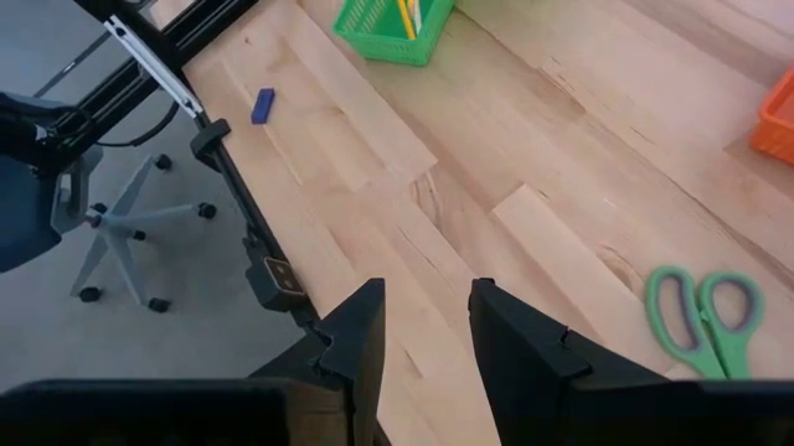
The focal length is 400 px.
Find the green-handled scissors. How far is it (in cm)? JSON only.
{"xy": [715, 357], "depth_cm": 29.1}
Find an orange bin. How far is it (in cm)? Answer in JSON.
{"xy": [773, 136], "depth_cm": 30.0}
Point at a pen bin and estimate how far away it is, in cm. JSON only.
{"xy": [367, 25], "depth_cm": 48.5}
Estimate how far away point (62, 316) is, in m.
1.703
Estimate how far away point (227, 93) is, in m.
0.562
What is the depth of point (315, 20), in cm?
55.0
